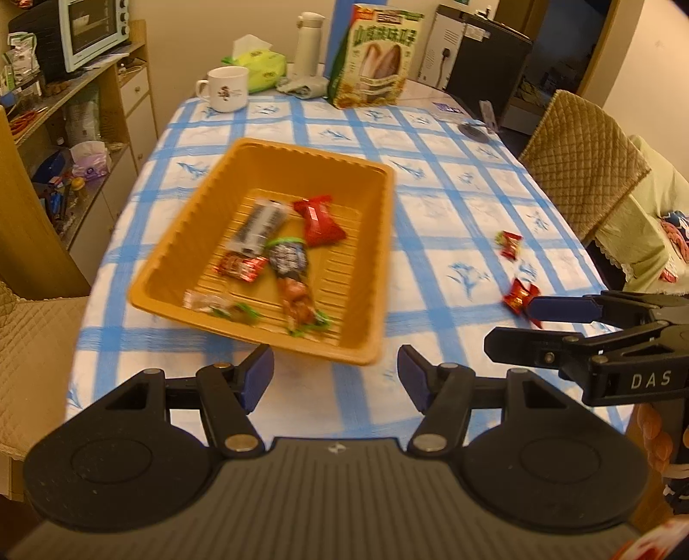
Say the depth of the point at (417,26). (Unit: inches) Estimated at 21.0in.
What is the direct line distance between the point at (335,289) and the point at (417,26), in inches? Approximately 24.1in.
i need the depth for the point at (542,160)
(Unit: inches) 36.1in from the camera.
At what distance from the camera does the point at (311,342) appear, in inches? Close to 9.1in.
